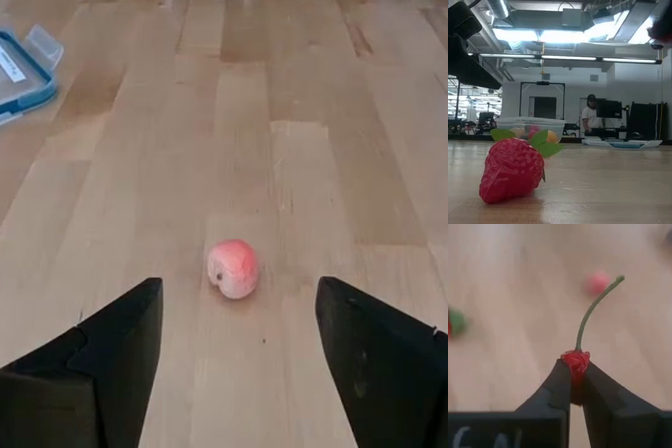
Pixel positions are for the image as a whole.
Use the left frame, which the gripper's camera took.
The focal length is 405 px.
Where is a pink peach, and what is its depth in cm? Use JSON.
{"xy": [232, 270], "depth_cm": 21.9}
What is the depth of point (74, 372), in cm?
6.0
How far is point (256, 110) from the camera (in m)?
0.35
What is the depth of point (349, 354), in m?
0.09
